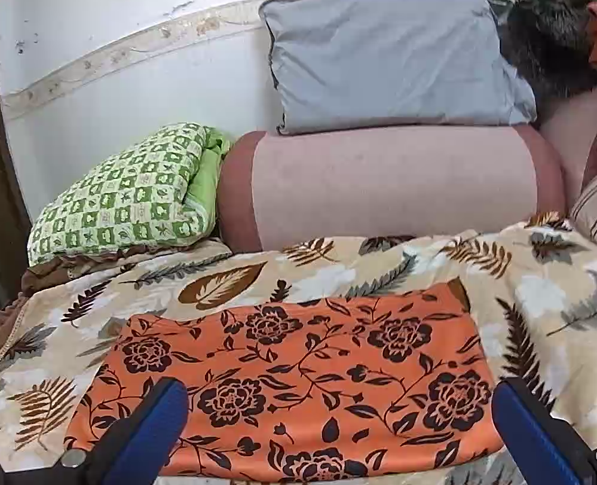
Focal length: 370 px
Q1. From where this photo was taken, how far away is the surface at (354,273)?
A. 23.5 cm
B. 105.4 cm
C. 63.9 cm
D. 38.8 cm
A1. C. 63.9 cm

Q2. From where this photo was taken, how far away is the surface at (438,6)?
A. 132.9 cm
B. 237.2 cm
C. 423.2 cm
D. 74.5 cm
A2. D. 74.5 cm

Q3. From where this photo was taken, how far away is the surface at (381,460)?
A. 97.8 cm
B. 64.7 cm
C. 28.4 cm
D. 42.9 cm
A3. C. 28.4 cm

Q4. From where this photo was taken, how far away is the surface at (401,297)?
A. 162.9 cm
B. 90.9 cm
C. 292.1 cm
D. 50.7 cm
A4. D. 50.7 cm

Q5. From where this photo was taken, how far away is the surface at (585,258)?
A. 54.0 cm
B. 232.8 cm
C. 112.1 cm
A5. A. 54.0 cm

